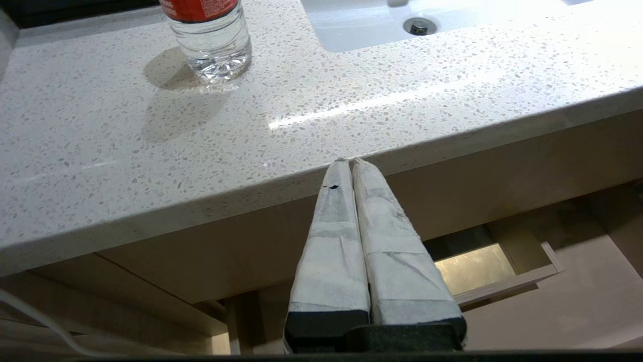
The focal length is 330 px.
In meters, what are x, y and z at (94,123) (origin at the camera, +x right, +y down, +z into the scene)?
(-0.203, -0.056, 0.291)

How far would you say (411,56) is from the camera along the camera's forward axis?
1.082 feet

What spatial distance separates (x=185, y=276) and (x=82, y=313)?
0.379 ft

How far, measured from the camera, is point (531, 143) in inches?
14.33

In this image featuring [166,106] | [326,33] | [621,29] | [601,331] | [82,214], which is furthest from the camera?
[601,331]

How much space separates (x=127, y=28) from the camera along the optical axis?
0.367 m

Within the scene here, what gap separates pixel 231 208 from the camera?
0.271m

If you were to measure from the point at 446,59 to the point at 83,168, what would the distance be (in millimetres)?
345

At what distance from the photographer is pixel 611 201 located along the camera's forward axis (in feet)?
2.635

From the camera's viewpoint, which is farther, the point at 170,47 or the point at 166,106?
the point at 170,47

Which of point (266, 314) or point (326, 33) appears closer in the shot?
point (326, 33)

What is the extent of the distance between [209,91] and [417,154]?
0.656 ft

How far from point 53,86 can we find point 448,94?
0.380m

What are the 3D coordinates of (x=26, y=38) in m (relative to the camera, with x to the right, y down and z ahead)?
(-0.325, -0.162, 0.360)

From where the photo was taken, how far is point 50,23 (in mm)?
373

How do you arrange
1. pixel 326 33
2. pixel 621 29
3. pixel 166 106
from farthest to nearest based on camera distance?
1. pixel 326 33
2. pixel 621 29
3. pixel 166 106

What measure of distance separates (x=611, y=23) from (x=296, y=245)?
1.456 feet

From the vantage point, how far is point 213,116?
0.292 m

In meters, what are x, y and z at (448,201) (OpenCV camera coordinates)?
(0.180, 0.023, 0.461)

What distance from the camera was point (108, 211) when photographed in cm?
24.4

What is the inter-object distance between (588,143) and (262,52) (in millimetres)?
422

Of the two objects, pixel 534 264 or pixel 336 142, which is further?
pixel 534 264

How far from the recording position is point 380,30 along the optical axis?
607mm
